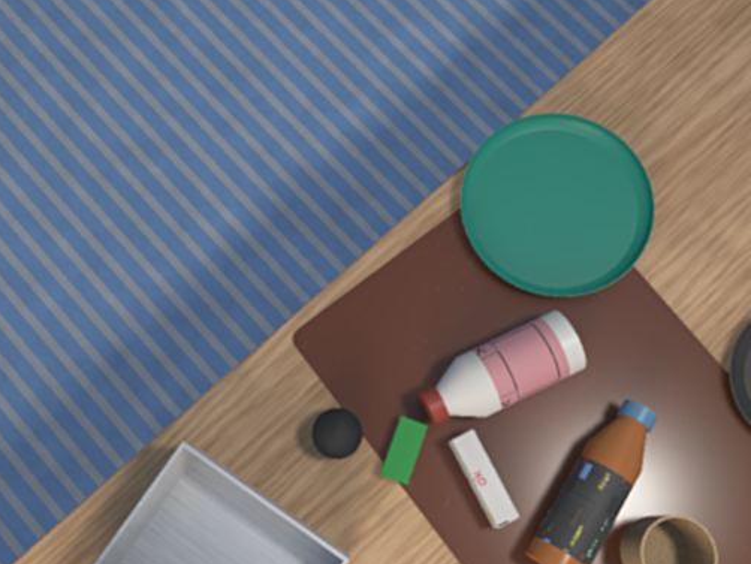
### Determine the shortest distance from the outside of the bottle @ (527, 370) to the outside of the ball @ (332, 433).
5.5 centimeters

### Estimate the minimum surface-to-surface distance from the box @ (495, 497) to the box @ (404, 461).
2.2 centimeters

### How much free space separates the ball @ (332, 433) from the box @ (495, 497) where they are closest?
7.3 centimeters

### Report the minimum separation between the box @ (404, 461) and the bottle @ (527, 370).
0.5 centimeters

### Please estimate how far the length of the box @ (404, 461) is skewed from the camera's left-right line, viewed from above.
70 degrees

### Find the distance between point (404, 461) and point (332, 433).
6.8 centimeters

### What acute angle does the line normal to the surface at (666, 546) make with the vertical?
0 degrees

